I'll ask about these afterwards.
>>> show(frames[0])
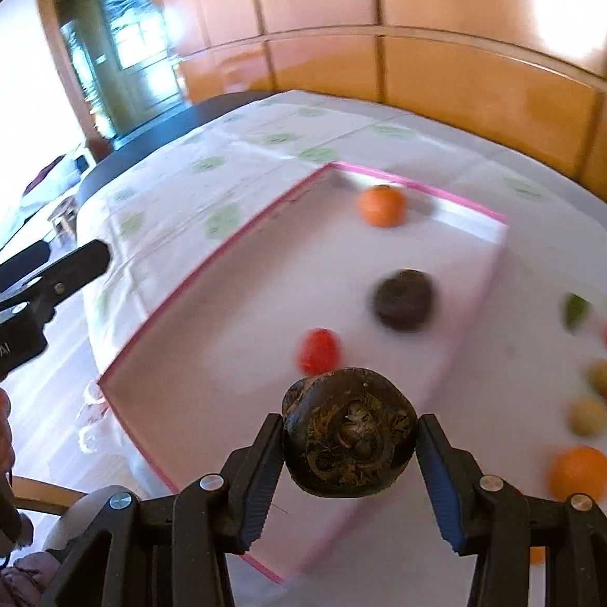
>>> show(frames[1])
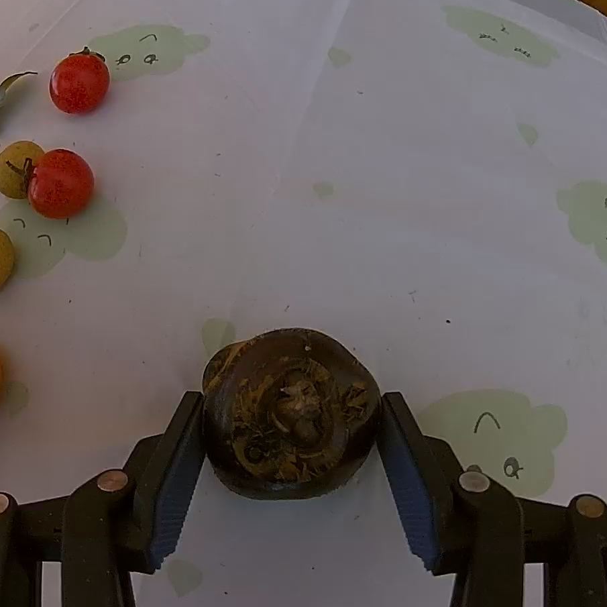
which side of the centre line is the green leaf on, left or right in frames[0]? Right.
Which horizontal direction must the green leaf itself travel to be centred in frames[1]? Right.
